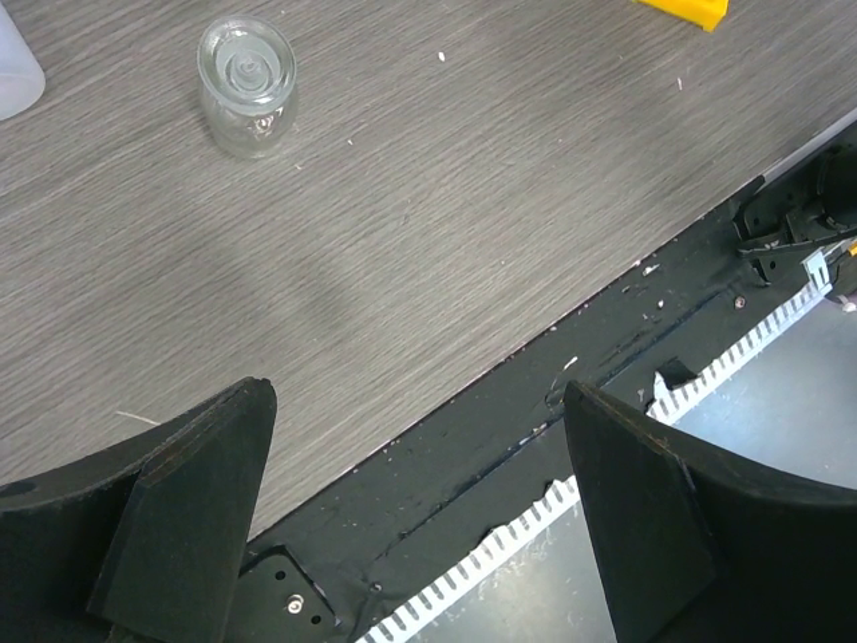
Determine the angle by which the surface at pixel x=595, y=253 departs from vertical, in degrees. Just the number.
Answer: 90
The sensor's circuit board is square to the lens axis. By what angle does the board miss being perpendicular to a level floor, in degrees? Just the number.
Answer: 71
